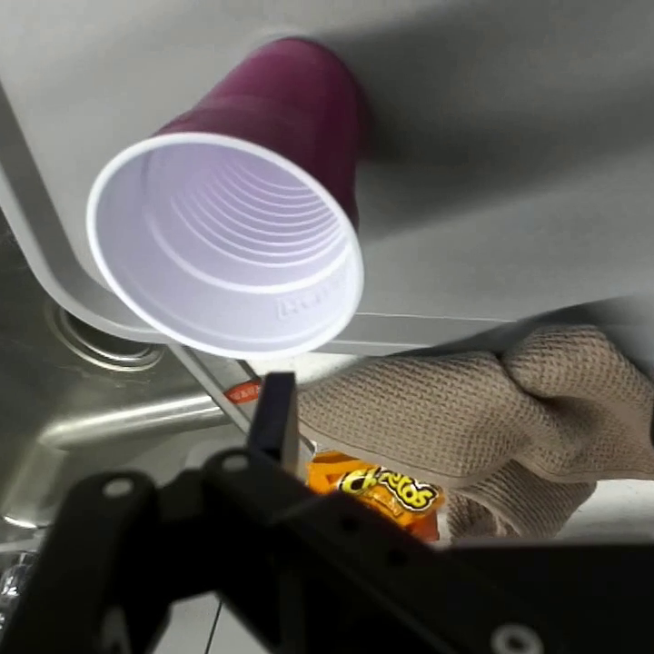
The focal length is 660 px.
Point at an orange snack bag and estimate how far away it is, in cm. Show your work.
Position in the image: (407, 500)
Endpoints: (312, 460), (436, 516)
Size in the image = √((436 - 312)² + (516 - 460)²) = 136 px
True size ≈ 9.4 cm
Depth = focal length × true size / size in the image = 660 × 9.4 / 136 = 45.6 cm
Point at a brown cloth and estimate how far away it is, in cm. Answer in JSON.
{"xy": [516, 428], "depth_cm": 35.9}
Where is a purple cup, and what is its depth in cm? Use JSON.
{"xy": [222, 205], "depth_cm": 26.9}
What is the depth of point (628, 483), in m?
0.480
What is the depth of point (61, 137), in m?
0.337
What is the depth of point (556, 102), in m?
0.289
